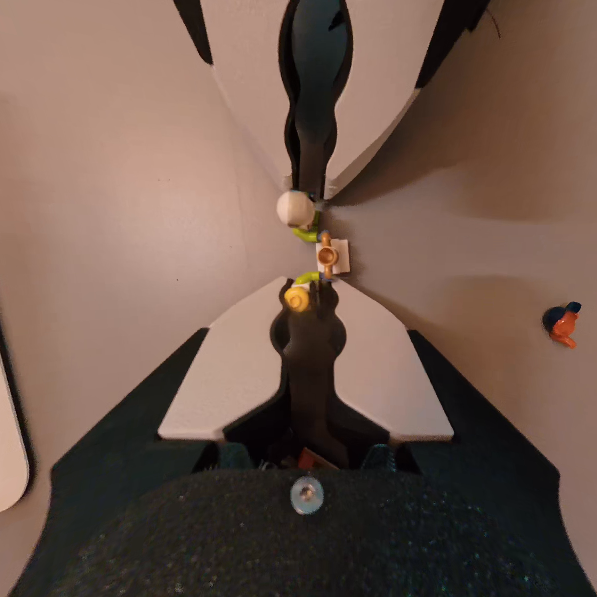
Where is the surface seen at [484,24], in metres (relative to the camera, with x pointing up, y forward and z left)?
(0.128, 0.128, -0.087)

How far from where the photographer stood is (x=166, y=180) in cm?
14.9

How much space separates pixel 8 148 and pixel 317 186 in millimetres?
163

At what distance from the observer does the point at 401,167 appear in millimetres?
138

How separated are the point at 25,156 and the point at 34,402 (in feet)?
0.441

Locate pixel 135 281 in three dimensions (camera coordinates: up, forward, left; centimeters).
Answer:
(0.9, 15.6, 8.7)

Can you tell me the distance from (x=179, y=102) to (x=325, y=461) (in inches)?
7.83

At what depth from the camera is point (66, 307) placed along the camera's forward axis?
160 millimetres

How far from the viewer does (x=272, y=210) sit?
0.146 metres

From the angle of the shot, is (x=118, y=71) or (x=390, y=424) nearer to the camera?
(x=390, y=424)

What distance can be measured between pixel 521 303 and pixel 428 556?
0.140 m

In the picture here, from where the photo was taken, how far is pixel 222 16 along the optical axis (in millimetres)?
79

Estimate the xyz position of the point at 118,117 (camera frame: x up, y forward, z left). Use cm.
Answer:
(9.2, 14.8, 9.1)

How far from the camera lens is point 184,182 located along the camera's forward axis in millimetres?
148

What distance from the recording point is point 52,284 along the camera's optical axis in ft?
0.525

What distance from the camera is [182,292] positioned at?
0.505 feet

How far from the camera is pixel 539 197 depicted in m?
0.132

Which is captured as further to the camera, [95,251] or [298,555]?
[95,251]

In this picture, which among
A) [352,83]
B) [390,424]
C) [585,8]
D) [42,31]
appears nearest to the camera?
[390,424]

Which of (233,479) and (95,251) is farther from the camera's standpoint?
(95,251)

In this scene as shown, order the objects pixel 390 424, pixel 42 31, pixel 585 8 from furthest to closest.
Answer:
pixel 42 31 > pixel 585 8 > pixel 390 424

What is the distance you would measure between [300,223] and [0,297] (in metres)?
0.174

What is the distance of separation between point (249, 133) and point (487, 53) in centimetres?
12.3
